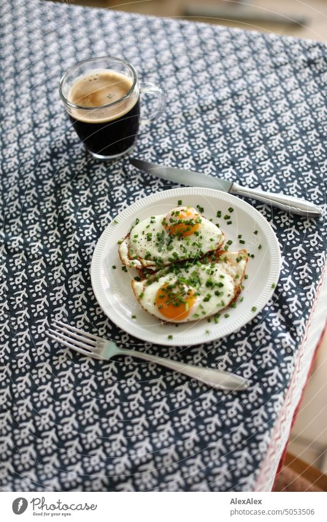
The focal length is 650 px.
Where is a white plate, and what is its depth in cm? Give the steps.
Location: (201, 329)
Endpoints: (94, 291), (276, 243)
Span in the image = √((276 − 94)² + (291 − 243)²) = 188 px
Actual span ≈ 18.3 cm
Depth = focal length × actual span ÷ span in the image = 650 × 18.3 ÷ 188 = 63.3 cm
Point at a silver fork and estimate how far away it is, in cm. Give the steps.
Location: (113, 350)
Endpoints: (49, 331), (248, 385)
Span in the image = √((248 − 49)² + (385 − 331)²) = 206 px
Actual span ≈ 19.3 cm
Depth = focal length × actual span ÷ span in the image = 650 × 19.3 ÷ 206 = 60.9 cm
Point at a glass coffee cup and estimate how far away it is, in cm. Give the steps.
Location: (105, 104)
Endpoints: (92, 58), (120, 155)
Span in the image = √((120 − 92)² + (155 − 58)²) = 101 px
Actual span ≈ 11.5 cm
Depth = focal length × actual span ÷ span in the image = 650 × 11.5 ÷ 101 = 74.0 cm
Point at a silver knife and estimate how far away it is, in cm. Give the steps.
Location: (229, 187)
Endpoints: (129, 160), (323, 211)
Span in the image = √((323 − 129)² + (211 − 160)²) = 201 px
Actual span ≈ 21.5 cm
Depth = focal length × actual span ÷ span in the image = 650 × 21.5 ÷ 201 = 69.5 cm
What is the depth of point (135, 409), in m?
0.59
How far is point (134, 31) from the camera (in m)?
0.90
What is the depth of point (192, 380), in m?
0.60
